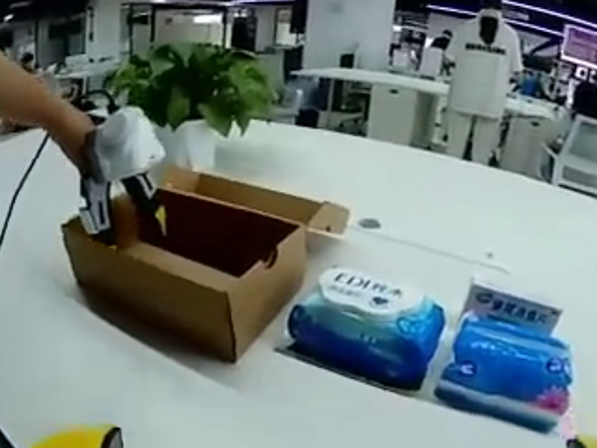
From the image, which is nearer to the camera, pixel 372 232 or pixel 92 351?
pixel 92 351

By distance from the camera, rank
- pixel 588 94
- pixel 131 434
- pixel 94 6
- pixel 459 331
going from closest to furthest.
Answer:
pixel 131 434 → pixel 459 331 → pixel 588 94 → pixel 94 6

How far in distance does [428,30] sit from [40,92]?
253.85 inches

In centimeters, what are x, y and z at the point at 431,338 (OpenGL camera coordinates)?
(12.8, -11.1, -35.3)

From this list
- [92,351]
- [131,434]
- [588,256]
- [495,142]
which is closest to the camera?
[131,434]

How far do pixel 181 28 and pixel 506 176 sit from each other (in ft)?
19.799

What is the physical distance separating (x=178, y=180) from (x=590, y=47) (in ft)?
11.179

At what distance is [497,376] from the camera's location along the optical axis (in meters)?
0.308

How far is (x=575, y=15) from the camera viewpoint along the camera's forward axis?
4.464 meters

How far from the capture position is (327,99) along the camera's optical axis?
175.36 inches

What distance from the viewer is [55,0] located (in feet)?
16.151

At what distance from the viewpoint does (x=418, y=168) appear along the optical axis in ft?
3.241

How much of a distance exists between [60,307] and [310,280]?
1.116 ft

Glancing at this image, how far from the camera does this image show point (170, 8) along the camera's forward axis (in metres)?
5.472

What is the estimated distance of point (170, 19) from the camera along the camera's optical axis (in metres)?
5.526

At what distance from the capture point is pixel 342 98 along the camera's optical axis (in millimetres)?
4545

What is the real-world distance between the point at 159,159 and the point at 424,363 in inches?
13.82

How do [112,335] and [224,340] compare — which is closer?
[224,340]

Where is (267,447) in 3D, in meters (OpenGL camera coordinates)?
(-0.030, -0.186, -0.293)

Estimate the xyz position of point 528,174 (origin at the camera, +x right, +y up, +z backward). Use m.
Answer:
(1.831, 0.430, -2.760)

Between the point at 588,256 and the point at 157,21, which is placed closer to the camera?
the point at 588,256

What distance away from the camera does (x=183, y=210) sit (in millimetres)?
543

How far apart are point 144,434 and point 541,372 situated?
36.5 centimetres
